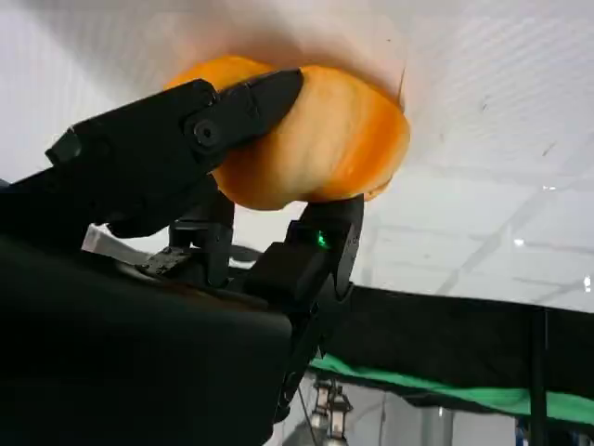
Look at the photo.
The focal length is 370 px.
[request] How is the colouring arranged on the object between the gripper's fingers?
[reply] It has pale cream areas alternating with deeper orange patches.
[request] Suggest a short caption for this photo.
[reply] A black robot gripper grasps a soft-looking orange item over a white surface.
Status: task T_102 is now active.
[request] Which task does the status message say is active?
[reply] T_102
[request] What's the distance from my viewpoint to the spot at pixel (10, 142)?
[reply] 246 mm
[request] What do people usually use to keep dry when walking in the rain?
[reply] An umbrella or a raincoat
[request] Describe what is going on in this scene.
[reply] A black robotic gripper has its fingers around a rounded orange and cream object near a white surface. A black band and a green strip run along the lower part of the view, with some metallic items in the background.
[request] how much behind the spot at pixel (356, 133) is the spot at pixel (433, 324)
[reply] 574 mm
